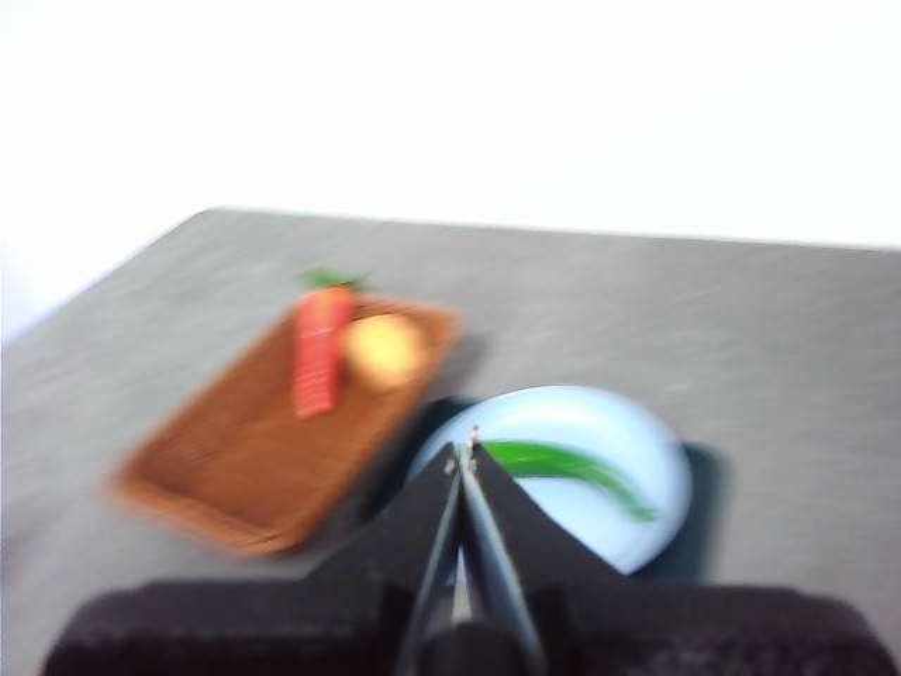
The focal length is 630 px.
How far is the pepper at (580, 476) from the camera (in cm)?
48.2
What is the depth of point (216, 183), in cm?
100.9
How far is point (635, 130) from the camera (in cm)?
70.7
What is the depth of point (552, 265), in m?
0.760
